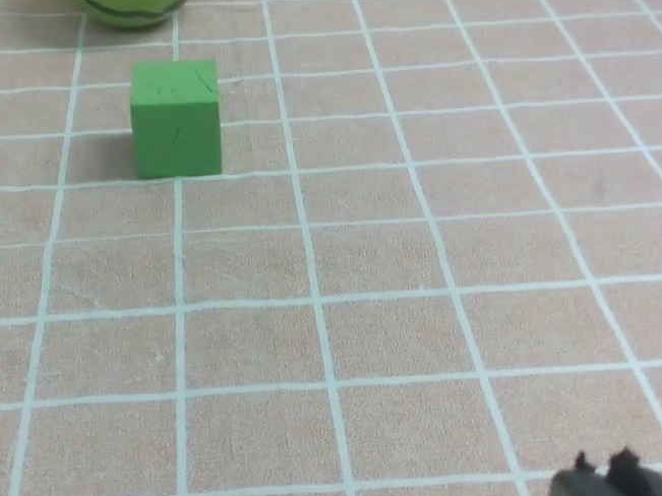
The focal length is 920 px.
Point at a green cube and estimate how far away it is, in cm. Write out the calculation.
Position in the image: (172, 85)
Endpoints: (172, 61), (178, 176)
Size in the image = sqrt((178 - 172)^2 + (176 - 61)^2) = 115 px
Actual size ≈ 4.7 cm
Depth = focal length * actual size / size in the image = 920 * 4.7 / 115 = 37.6 cm
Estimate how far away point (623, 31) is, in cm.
46.8
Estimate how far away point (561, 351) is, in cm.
30.6
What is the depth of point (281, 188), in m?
0.380
